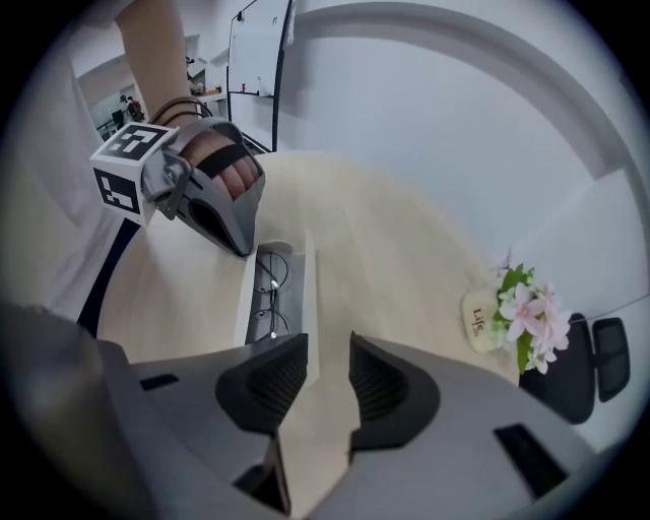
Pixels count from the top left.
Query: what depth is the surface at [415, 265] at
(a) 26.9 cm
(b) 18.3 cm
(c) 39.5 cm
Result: (a) 26.9 cm
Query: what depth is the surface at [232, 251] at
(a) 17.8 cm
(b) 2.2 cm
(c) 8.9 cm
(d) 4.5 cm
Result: (a) 17.8 cm
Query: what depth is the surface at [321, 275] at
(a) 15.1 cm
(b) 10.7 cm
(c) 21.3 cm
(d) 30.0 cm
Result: (c) 21.3 cm
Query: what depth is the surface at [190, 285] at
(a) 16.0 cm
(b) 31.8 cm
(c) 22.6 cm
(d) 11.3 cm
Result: (a) 16.0 cm
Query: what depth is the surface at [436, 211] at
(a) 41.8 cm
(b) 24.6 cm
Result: (a) 41.8 cm
